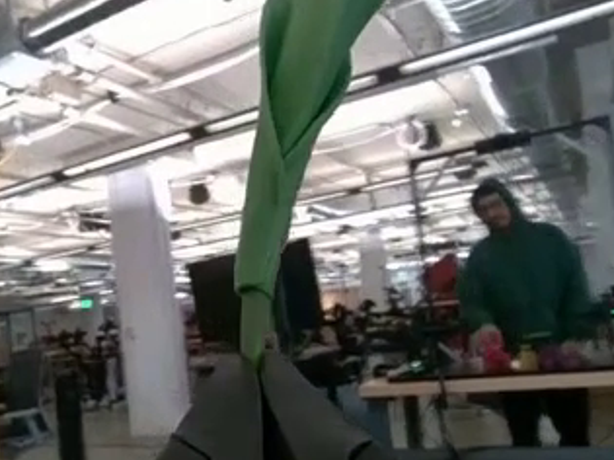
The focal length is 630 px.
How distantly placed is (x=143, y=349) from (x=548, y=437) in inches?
129.26

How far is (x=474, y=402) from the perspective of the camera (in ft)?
8.842

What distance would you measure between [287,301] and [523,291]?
975mm

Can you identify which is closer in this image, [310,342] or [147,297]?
[310,342]

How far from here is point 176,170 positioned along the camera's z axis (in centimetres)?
549.9

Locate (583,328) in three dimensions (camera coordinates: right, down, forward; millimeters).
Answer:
(1091, 404, 2720)

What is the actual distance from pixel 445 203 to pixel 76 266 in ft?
10.481

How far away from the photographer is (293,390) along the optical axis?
0.089m

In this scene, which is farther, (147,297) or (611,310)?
(147,297)

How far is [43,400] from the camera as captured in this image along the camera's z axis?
12.986 feet

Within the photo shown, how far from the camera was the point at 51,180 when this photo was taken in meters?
5.043

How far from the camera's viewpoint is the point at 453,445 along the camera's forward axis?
8.707 ft

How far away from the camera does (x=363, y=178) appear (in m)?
5.063

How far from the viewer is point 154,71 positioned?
165.37 inches

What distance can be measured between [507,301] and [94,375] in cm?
375.7

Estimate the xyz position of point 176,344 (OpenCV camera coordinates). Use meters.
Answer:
(-1.082, 0.944, 5.062)

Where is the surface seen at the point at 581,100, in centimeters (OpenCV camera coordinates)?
(189.1, -89.5, 489.1)

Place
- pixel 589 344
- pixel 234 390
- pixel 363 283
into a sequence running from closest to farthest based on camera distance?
pixel 234 390 < pixel 589 344 < pixel 363 283

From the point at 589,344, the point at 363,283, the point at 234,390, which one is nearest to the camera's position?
the point at 234,390

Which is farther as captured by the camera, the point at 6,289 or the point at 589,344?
the point at 6,289

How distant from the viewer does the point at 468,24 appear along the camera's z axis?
13.797ft

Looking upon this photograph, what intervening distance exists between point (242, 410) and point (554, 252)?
9.446 ft

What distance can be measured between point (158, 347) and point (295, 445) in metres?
5.188
